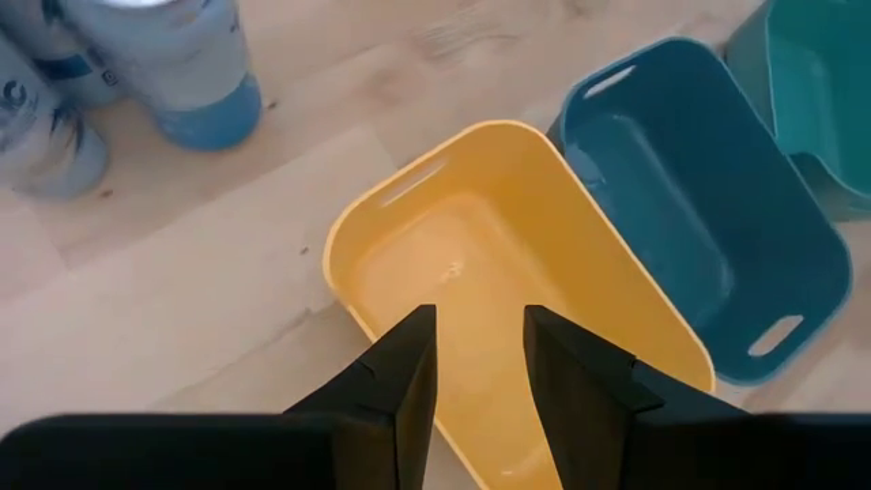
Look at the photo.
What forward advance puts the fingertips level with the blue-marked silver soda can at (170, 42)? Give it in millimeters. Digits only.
100
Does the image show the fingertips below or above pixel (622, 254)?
below
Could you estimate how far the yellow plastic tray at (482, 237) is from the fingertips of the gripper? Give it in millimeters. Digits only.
204
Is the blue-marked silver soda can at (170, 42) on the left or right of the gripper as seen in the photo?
left
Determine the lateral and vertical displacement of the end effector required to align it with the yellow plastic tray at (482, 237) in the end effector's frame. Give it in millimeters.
right by 19, down by 43
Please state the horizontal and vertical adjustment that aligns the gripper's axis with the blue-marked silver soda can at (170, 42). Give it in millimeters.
left by 120, up by 74
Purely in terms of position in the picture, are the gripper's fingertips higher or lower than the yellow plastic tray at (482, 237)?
lower
